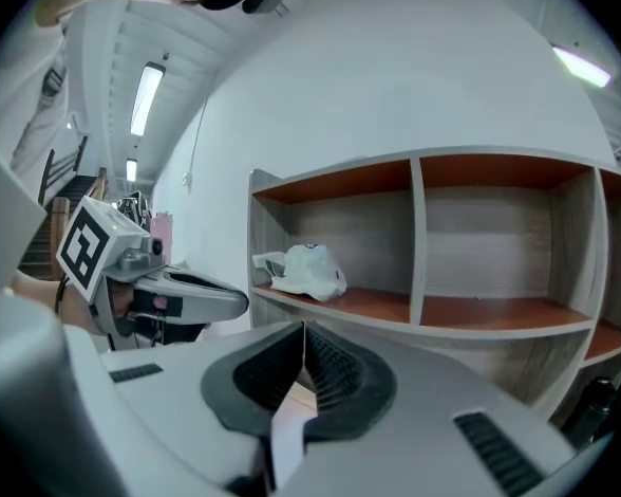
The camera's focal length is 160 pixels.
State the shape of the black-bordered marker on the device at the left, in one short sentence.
The marker is square.
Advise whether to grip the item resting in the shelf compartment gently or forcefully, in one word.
Gently
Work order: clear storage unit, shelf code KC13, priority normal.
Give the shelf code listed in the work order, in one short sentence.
The shelf code is KC13.
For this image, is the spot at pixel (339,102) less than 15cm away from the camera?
No
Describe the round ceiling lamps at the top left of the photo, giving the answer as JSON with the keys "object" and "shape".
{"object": "ceiling lamps", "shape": "long and narrow, not round"}
